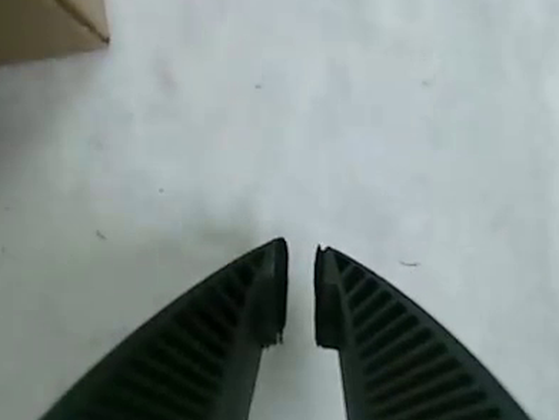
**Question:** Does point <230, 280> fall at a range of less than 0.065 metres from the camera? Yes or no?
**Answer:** no

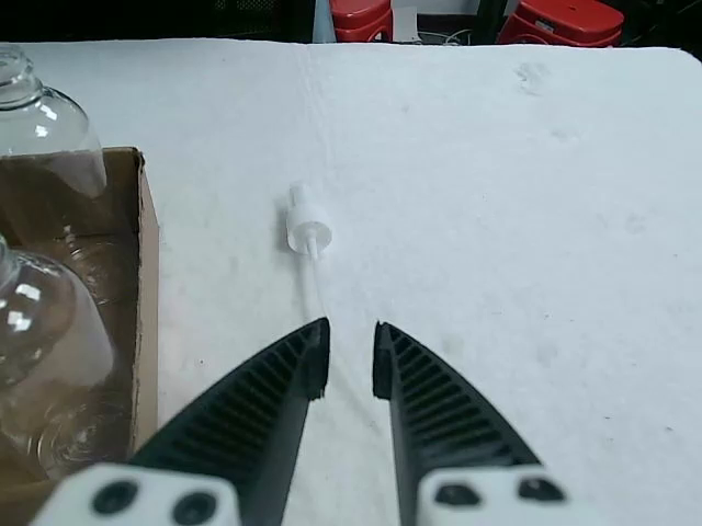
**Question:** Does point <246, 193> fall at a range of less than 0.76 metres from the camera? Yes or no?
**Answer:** yes

